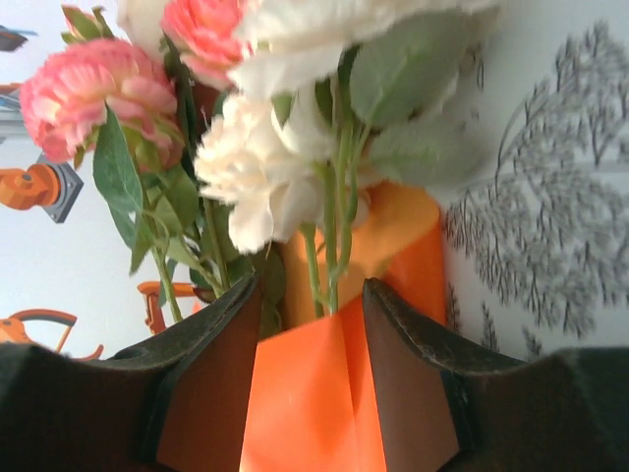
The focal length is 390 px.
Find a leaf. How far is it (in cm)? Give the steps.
Position in the image: (403, 71)
Edges: (350, 103), (466, 31)
Size in pixels = sqrt((466 - 350)^2 + (103 - 31)^2) = 137 px
Physical size: about 3.4 cm
Distance = focal length * physical size / size in pixels = 390 * 3.4 / 137 = 9.7 cm
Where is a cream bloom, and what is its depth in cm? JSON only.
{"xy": [298, 38], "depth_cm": 11.3}
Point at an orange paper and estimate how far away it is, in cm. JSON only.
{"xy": [398, 240], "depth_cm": 12.9}
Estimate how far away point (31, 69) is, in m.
0.423
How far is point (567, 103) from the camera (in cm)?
7.8
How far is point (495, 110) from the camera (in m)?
0.094
